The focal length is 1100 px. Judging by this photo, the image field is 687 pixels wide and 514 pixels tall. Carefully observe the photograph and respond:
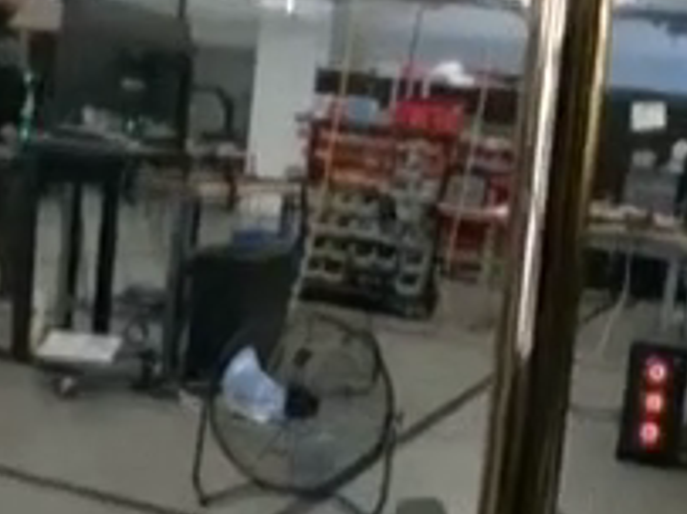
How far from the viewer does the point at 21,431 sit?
3.457 m

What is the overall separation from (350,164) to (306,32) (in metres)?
0.712

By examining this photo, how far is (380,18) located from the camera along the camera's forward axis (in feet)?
17.850

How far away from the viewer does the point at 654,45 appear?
557.9cm

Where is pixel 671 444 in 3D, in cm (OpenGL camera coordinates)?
(112.7, -64.4, -367.4)

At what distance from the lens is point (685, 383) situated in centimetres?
367.6

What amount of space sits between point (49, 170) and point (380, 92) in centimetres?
223.1

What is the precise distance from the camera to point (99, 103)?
358.8 cm

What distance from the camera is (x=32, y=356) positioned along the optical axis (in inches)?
158.42

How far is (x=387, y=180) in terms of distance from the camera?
5.306m

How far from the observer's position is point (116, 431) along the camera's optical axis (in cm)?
355.8

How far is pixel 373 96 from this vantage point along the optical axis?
17.796ft

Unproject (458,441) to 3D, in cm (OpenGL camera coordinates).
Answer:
(40.4, -64.4, -376.7)

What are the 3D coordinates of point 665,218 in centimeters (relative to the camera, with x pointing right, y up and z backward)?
(160.7, 18.8, -544.8)
